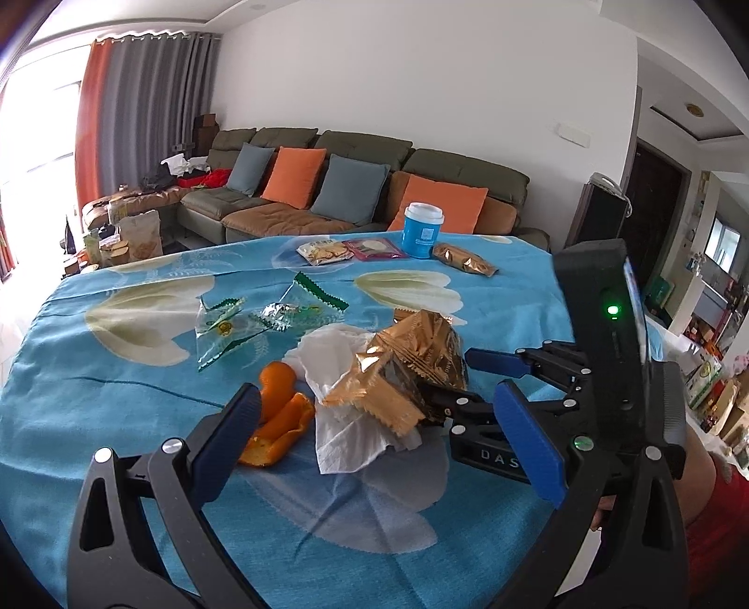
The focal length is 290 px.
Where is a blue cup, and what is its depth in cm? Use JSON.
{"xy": [422, 231], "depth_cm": 41.0}
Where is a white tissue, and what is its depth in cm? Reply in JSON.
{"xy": [347, 412], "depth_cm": 15.3}
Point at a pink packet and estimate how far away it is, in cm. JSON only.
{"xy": [375, 247], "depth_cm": 42.3}
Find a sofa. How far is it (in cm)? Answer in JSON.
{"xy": [290, 219], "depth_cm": 150.4}
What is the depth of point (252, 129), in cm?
220.9
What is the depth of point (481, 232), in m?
1.354
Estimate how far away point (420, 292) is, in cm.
34.1
